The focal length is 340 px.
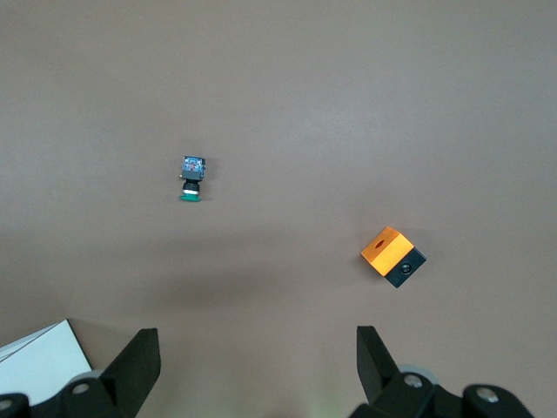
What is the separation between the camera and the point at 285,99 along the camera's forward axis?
605mm

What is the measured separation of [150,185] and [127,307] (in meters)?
0.247

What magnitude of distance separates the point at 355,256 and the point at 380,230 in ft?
0.223

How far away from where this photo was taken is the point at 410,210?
2.051 ft

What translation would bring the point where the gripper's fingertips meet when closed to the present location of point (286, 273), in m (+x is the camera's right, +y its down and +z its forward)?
(0.023, 0.062, 0.481)

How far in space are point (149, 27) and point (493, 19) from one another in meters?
0.603

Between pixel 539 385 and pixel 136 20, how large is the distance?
3.386 ft

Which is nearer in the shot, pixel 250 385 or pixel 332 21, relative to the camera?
pixel 332 21

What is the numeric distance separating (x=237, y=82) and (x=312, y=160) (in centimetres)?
19.6

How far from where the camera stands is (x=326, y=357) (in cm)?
66.5

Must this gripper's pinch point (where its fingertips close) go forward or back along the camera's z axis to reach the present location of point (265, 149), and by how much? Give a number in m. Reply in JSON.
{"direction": "forward", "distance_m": 0.453}

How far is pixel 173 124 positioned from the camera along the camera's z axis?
0.615 meters

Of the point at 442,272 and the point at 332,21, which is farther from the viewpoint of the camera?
the point at 442,272

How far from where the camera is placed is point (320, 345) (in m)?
0.662

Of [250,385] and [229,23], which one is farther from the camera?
[250,385]

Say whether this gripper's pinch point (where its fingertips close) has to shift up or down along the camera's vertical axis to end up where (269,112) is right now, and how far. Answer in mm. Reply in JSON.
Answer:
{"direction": "up", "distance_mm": 236}

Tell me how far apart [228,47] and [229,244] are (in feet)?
1.169

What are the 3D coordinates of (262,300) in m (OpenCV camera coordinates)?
(-0.035, 0.175, 0.653)

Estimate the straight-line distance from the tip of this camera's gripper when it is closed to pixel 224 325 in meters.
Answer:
0.532

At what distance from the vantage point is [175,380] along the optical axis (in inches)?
26.65

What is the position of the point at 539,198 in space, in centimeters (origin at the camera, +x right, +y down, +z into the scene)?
(47.9, -2.1, 61.8)

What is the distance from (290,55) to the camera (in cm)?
59.5

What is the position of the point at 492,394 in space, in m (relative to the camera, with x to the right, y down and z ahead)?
(0.060, 0.052, 0.094)

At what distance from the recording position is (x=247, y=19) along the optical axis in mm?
589

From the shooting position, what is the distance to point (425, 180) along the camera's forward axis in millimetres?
618
